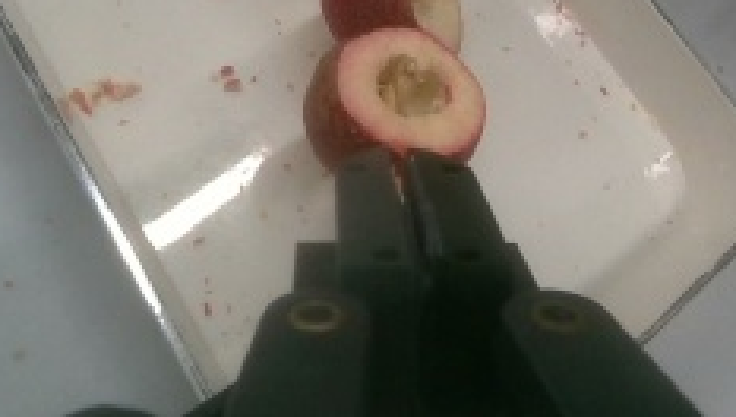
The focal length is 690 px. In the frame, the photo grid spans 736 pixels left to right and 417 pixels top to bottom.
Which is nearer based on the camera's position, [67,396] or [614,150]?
[67,396]

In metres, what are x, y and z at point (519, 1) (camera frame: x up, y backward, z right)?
(0.057, -0.187, 0.041)

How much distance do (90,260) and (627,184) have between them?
0.419ft

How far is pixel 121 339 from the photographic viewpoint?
113 mm

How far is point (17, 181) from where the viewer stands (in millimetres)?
116

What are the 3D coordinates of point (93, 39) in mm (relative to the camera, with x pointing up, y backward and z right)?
(33, -129, -54)

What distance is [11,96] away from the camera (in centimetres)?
12.1

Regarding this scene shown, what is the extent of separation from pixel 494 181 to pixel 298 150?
0.047m

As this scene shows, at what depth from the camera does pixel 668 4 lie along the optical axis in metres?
0.221

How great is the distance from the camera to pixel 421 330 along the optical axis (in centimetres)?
7.8

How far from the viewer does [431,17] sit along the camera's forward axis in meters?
0.126

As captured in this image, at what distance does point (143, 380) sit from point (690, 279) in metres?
0.129

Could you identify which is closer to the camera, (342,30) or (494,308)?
(494,308)

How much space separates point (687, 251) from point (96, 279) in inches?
5.46

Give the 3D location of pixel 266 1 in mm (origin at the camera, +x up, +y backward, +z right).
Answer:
(46, -150, -23)

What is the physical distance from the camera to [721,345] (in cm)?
16.9

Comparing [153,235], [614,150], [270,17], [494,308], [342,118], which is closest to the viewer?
[494,308]

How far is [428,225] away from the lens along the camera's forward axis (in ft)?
0.278

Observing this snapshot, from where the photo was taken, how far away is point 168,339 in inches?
4.40

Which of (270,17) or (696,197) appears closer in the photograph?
(270,17)

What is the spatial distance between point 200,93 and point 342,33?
0.031 m

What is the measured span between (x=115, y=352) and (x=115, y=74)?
0.172 feet

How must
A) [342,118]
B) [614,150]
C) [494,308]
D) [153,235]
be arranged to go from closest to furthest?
1. [494,308]
2. [342,118]
3. [153,235]
4. [614,150]
